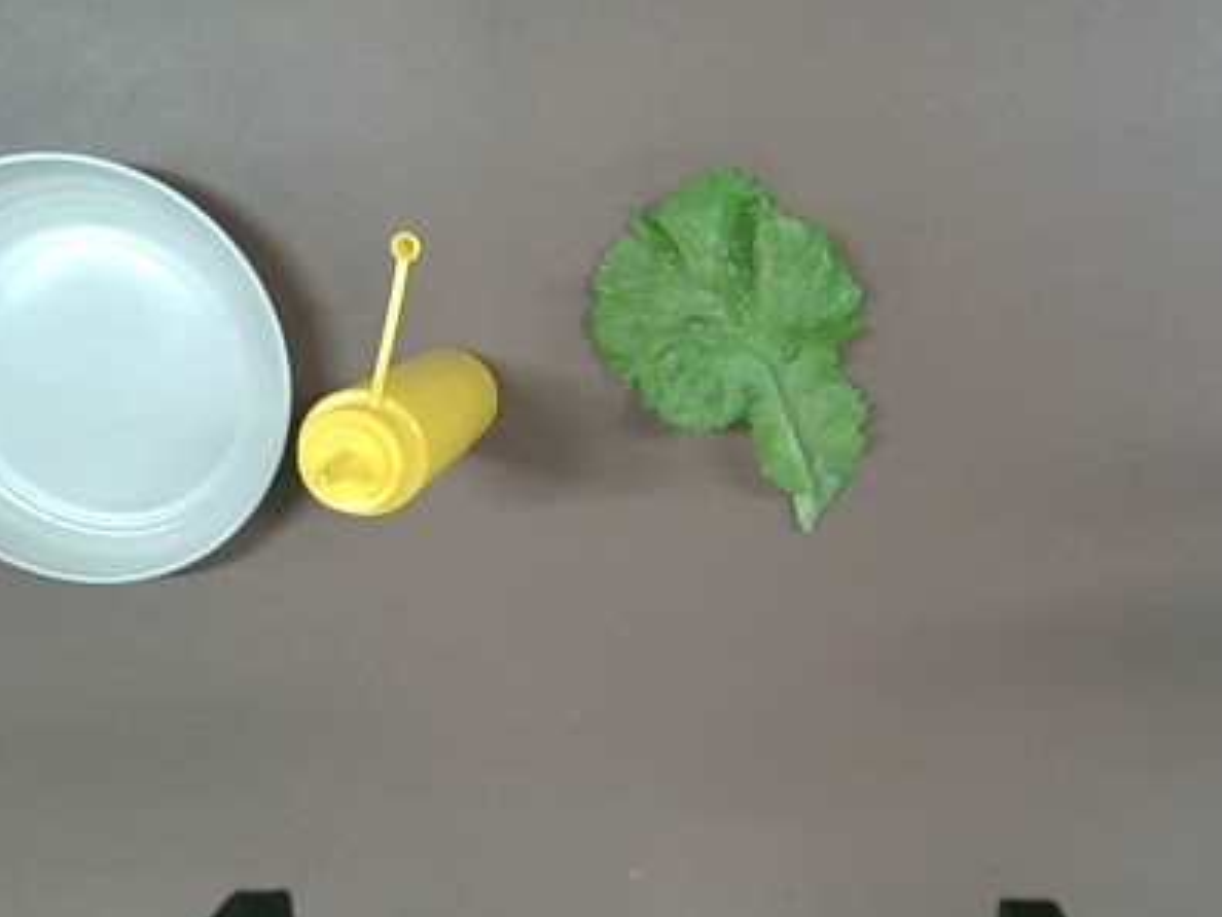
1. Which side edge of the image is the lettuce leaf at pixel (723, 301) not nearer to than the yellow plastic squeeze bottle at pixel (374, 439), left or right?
Left.
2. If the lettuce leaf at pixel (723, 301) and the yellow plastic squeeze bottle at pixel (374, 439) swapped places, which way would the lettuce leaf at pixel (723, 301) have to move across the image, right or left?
Left.
